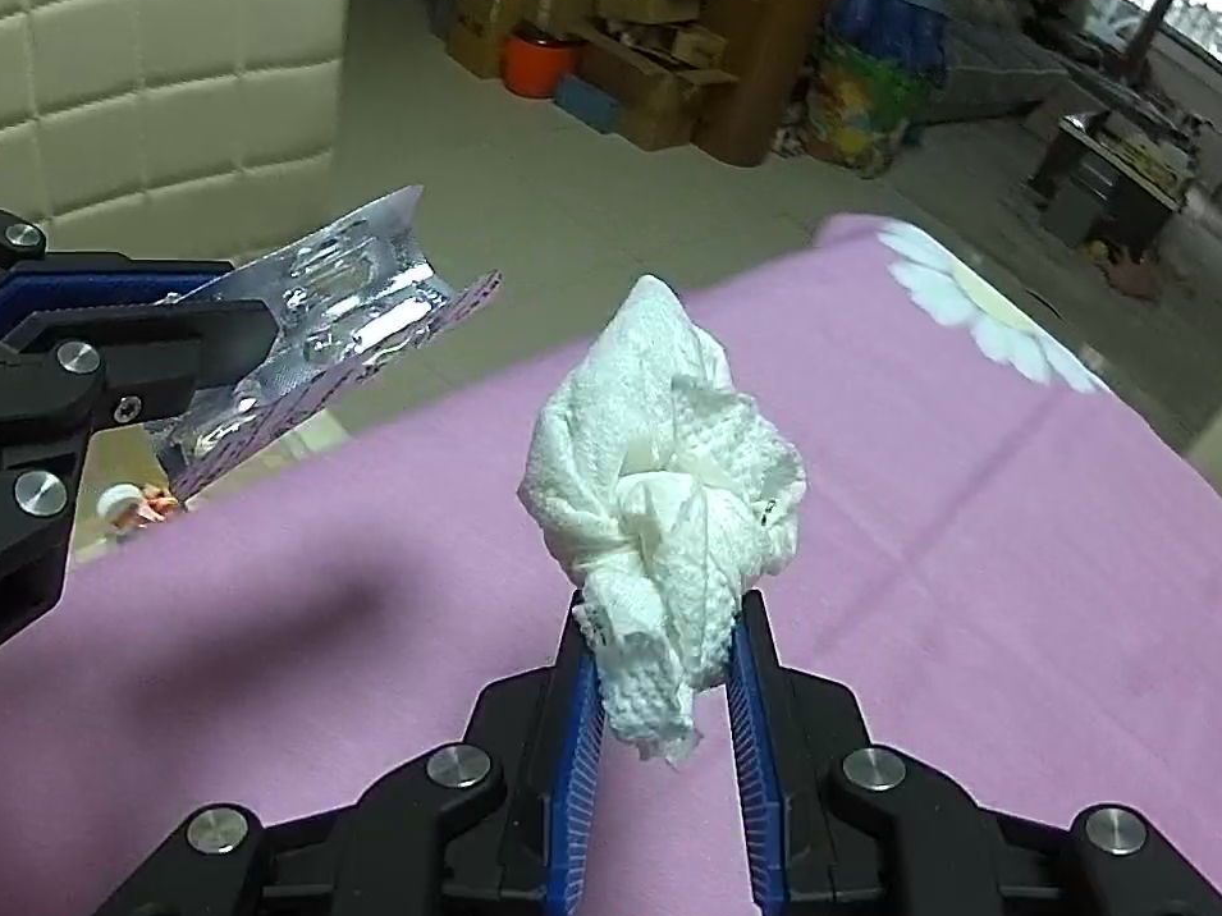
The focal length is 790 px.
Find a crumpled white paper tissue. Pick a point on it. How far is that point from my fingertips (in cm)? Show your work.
Where the fingertips would meet: at (672, 650), depth ≈ 12.9 cm
Crumpled white paper tissue: at (664, 458), depth ≈ 11.8 cm
Forward = object depth − fingertip depth = 11.8 − 12.9 = -1.1 cm
Right of the fingertips ≈ -0.1 cm
Down from the fingertips ≈ -3.3 cm
Straight-line distance = √(forward² + right² + down²) = √((-1.1)² + (-0.1)² + (-3.3)²) = 3.5 cm
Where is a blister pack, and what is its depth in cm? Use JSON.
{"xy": [364, 305], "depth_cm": 15.4}
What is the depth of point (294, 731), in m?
0.18
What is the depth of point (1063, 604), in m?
0.29
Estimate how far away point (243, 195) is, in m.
0.43
